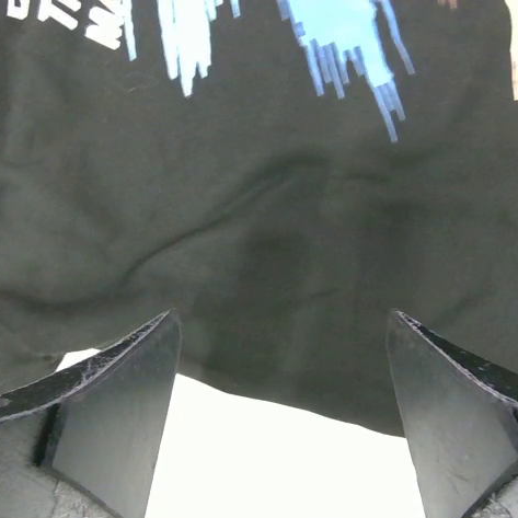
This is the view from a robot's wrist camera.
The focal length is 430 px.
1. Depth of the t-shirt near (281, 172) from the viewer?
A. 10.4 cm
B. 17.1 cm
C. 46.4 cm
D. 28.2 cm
B
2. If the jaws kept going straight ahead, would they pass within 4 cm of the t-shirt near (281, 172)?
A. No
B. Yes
B
